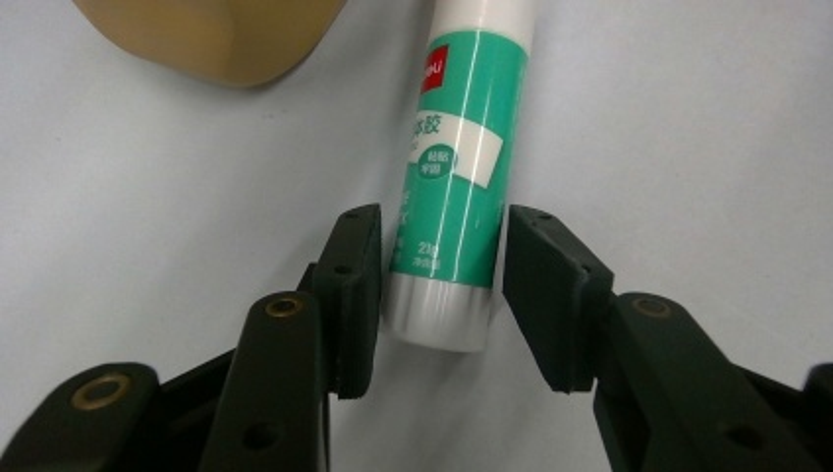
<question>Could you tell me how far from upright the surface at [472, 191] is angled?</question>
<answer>approx. 77°</answer>
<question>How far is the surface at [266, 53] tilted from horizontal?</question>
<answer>approx. 89°</answer>
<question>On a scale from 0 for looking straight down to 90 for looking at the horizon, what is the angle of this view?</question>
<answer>approx. 6°</answer>
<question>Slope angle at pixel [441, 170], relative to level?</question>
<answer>approx. 20°</answer>
